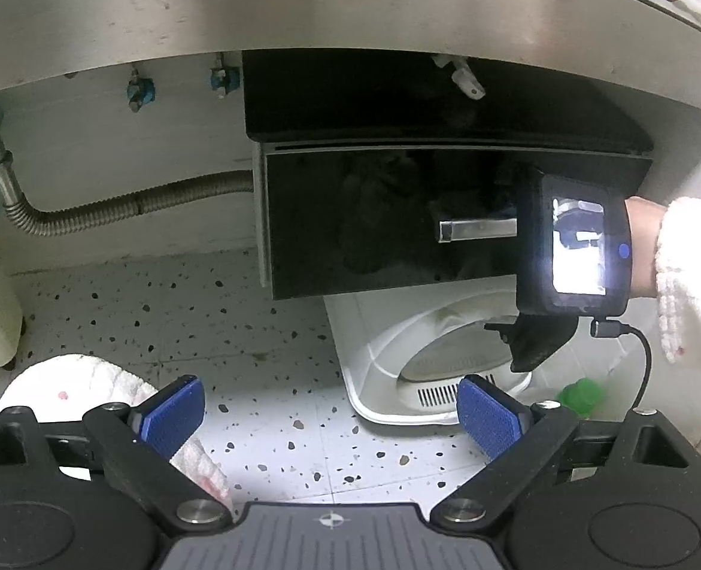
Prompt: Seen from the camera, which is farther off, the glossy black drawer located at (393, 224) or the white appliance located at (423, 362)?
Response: the white appliance

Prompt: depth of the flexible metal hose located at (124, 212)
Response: about 0.632 m

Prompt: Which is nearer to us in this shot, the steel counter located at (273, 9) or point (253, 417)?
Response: the steel counter located at (273, 9)

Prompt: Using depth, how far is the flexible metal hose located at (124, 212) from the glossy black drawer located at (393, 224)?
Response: about 0.447 m

